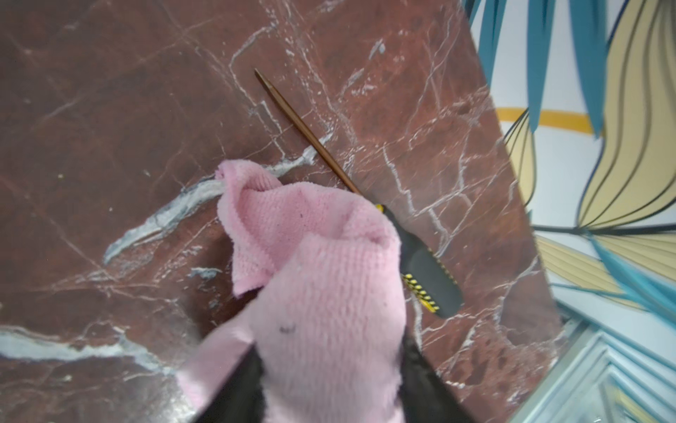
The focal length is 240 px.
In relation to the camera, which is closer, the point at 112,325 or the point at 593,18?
the point at 112,325

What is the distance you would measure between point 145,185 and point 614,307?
45.4 centimetres

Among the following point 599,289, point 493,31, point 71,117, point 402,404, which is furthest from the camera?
point 599,289

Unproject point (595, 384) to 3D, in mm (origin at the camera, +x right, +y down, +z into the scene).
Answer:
(366, 230, 330)

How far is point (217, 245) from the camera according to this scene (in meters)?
0.133

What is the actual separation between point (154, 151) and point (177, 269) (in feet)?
0.192

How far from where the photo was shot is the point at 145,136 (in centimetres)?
11.4

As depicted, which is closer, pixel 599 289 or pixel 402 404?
pixel 402 404

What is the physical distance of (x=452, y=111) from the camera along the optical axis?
172 millimetres

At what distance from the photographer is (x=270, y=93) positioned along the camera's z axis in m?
0.128

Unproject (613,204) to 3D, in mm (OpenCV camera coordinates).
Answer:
(245, -3, 207)

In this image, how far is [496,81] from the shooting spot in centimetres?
22.4

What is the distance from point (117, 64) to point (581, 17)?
27.2cm

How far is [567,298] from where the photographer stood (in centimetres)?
31.8

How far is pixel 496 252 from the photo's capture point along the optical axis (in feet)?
0.708

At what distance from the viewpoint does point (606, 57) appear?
158 mm

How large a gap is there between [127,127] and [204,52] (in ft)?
0.161

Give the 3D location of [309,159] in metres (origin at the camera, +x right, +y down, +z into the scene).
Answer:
(-0.014, -0.027, 0.143)

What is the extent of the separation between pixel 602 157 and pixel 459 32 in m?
0.154

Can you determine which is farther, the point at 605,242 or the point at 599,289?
the point at 599,289

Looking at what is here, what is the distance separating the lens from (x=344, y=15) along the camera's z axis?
13.6 cm

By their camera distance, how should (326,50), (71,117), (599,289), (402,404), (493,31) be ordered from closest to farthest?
(402,404) < (71,117) < (326,50) < (493,31) < (599,289)

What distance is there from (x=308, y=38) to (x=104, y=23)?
91 millimetres
